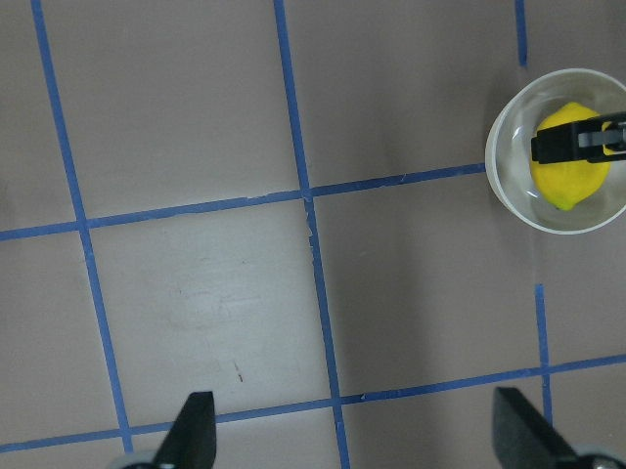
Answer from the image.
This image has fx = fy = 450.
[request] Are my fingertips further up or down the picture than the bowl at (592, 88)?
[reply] down
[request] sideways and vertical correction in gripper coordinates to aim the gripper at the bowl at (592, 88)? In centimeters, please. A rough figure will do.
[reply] right by 25 cm and up by 17 cm
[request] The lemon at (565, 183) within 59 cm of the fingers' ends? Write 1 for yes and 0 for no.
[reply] 1
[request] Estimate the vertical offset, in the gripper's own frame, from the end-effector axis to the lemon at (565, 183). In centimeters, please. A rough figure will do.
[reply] up by 8 cm
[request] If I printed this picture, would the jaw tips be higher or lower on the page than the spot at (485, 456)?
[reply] higher
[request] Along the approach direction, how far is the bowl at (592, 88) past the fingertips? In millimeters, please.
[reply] approximately 287 mm
